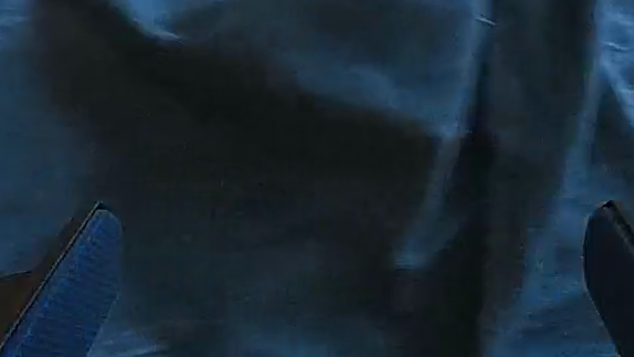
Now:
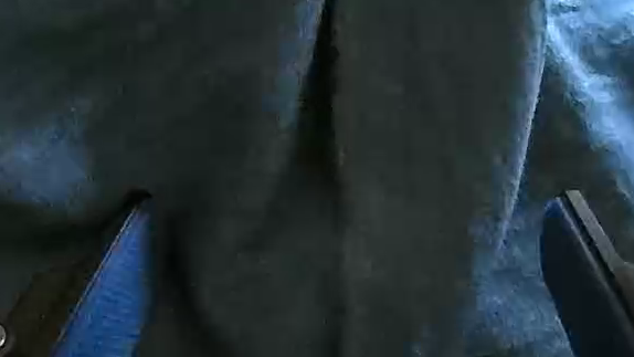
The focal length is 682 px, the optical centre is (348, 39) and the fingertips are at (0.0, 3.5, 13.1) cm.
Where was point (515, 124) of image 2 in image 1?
[575, 134]
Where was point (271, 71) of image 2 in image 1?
[438, 102]
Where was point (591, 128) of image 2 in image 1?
[622, 120]
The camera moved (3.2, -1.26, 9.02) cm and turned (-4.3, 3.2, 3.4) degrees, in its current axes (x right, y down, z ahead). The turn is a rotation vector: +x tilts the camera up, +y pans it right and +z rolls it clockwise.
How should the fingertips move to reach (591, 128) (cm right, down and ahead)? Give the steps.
Match in image 1: (622, 120)
Lens distortion: large, but it has little effect on this depth
With the camera's turn undone = (622, 120) rotated by (4.3, -3.2, -3.4) degrees = (580, 53)
Disparity in y = 53 − 128 = -75 px
Pixels from centre = 53 − 39 = 14 px
Depth = (focal length × move down − pixels from centre × move ahead) / disparity = (682 × (-1.26) − 14 × 9.02) / (-75) = (-859.32 − 126.28) / (-75) = -985.6 / (-75) = 13.1 cm
Right of the camera ≈ 4.9 cm
Down from the camera ≈ 1.8 cm
Offset = (right, down, depth) − fingertips = (4.9, 1.8, 13.1) − (0.0, 3.5, 13.1) = (4.9, -1.7, 0.0) cm
Between the fingers? maybe
